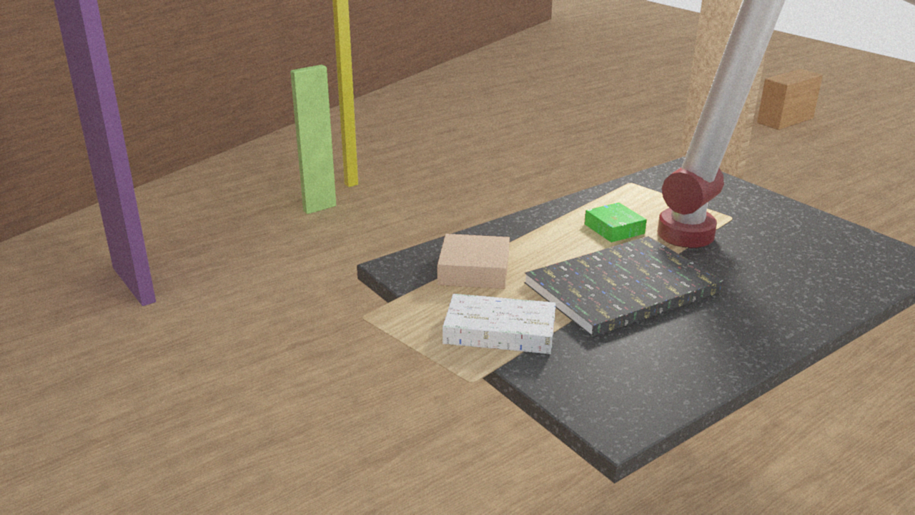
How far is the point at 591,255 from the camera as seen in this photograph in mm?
1293

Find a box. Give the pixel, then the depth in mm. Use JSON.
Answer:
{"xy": [473, 261], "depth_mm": 1238}

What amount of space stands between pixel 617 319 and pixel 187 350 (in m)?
1.648

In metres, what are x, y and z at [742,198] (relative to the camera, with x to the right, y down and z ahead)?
(0.518, -0.107, 1.527)

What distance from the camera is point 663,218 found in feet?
4.493

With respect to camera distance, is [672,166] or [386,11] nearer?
[672,166]

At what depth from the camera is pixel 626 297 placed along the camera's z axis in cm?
118.6

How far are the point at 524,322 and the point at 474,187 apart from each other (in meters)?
2.393

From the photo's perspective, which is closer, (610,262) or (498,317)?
(498,317)

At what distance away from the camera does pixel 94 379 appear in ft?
7.595

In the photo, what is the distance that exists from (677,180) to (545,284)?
0.289 meters

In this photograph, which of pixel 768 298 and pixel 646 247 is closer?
pixel 768 298

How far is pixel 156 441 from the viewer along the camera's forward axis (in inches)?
82.42

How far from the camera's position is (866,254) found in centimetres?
134.2

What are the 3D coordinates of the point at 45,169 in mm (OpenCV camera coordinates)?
(-1517, -325, 3088)

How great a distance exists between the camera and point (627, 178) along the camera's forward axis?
1604 mm

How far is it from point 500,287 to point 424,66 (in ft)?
12.735

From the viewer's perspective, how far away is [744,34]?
1177 mm
